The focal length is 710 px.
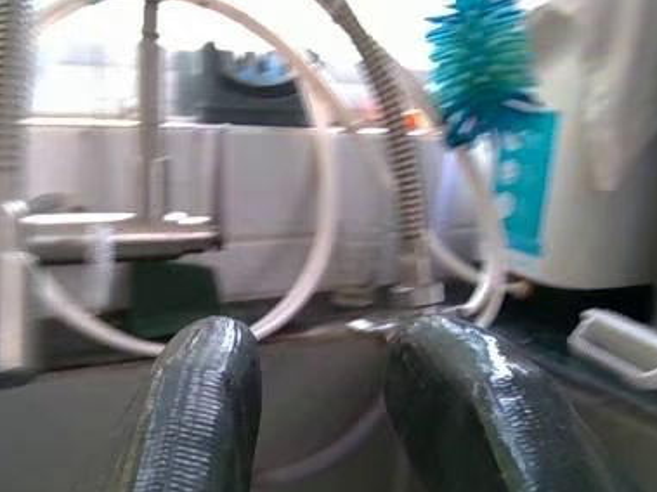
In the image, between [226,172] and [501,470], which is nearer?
[501,470]

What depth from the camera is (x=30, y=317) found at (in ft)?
0.613

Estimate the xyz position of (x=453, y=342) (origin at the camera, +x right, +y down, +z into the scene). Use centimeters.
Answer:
(1.5, 1.2, 8.5)

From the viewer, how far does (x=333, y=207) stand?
51.0cm

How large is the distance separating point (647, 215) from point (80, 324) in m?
0.378

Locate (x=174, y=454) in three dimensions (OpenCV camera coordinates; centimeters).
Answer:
(-1.4, 1.9, 6.2)

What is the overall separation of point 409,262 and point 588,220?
7.02 inches

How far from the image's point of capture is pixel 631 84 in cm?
46.3

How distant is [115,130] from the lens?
1.419 ft

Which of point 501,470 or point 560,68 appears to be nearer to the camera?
point 501,470

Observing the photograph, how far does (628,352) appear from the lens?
0.421m

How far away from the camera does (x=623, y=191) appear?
48.3 cm

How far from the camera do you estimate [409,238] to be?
1.217ft

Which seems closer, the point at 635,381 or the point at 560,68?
the point at 635,381

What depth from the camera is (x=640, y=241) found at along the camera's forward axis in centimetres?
49.5

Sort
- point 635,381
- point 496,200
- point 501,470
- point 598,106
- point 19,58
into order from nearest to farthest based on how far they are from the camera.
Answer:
1. point 501,470
2. point 19,58
3. point 635,381
4. point 598,106
5. point 496,200

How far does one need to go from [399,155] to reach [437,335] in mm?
285

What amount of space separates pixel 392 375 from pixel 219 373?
32 millimetres

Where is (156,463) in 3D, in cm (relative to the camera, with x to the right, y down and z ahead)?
(-1.6, 2.0, 6.1)

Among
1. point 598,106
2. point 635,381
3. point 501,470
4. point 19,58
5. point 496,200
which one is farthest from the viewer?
point 496,200

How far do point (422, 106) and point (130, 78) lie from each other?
0.178 metres

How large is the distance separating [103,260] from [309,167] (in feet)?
0.652

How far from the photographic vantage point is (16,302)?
0.182 m
